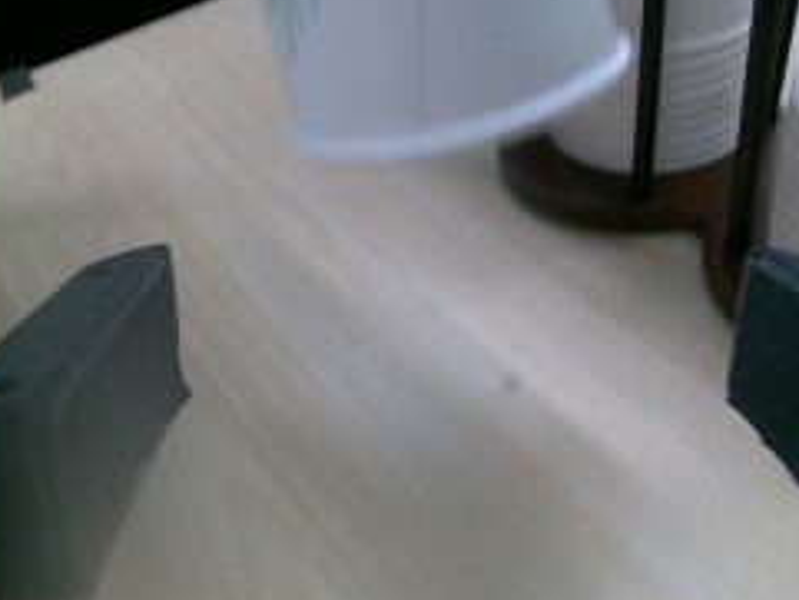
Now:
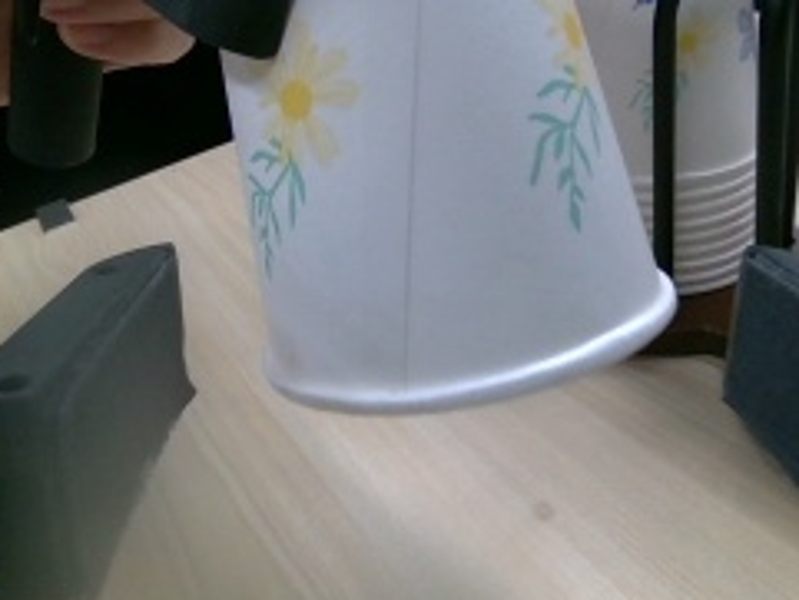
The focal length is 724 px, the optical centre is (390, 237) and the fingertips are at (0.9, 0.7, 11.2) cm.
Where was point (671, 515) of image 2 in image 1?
[635, 387]
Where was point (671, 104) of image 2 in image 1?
out of view
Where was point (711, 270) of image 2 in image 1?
[694, 146]
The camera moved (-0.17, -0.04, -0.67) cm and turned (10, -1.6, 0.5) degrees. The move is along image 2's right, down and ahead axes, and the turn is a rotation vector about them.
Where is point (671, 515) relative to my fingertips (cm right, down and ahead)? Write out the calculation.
Same point in image 1: (635, 387)
Lens distortion: small, but the point shifts too little to triangulate reliably
Depth ~ 19.1 cm
Right of the camera = (x - centre x) * depth / focal length = (671 - 390) * 19.1 / 724 = 7.4 cm
Down from the camera = (y - centre y) * depth / focal length = (515 - 237) * 19.1 / 724 = 7.3 cm
From the fingertips = (right, down, depth) - fingertips = (7.4, 7.3, 19.1) - (0.9, 0.7, 11.2) = (6.5, 6.6, 7.9) cm
Would the fingertips close on that exact spot? no
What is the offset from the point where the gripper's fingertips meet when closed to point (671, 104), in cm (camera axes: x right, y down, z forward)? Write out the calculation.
Same point in image 1: out of view, so can't triangulate
Depth ~ 20.8 cm
Right of the camera = (x - centre x) * depth / focal length = (671 - 390) * 20.8 / 724 = 8.1 cm
Down from the camera = (y - centre y) * depth / focal length = (104 - 237) * 20.8 / 724 = -3.8 cm
From the fingertips = (right, down, depth) - fingertips = (8.1, -3.8, 20.8) - (0.9, 0.7, 11.2) = (7.2, -4.5, 9.6) cm
Would the fingertips close on that exact spot? no
